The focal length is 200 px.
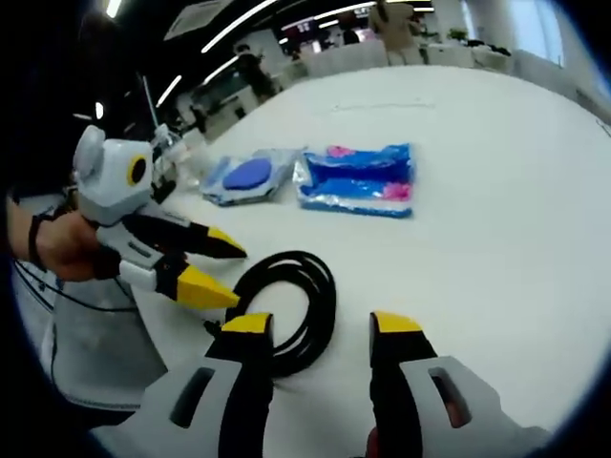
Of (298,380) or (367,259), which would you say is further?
(367,259)

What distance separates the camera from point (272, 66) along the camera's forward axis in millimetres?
2749

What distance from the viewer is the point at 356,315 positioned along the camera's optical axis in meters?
0.131

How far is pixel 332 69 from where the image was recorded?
2177 millimetres

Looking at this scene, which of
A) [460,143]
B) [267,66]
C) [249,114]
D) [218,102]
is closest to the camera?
[460,143]

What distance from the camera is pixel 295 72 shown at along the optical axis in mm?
2227

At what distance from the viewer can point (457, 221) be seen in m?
0.145

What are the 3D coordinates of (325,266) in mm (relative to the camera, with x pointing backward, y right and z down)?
(-163, 9, 35)

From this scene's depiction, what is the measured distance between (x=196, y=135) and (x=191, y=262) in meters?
1.901

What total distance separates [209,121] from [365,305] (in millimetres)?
4789

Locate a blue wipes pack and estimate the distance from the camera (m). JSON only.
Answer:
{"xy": [246, 176], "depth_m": 0.310}

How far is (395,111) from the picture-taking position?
0.319 metres

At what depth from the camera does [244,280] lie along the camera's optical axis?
0.580 feet

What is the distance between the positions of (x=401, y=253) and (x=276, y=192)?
18.1cm

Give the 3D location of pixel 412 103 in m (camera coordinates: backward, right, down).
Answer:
(-0.325, 0.201, -0.247)

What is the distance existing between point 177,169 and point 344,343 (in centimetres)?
47.7

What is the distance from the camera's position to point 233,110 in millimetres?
3546

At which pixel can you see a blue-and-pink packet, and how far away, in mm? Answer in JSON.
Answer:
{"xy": [358, 179], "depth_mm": 208}

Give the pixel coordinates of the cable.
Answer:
(326, 294)

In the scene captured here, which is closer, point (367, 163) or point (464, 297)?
point (464, 297)
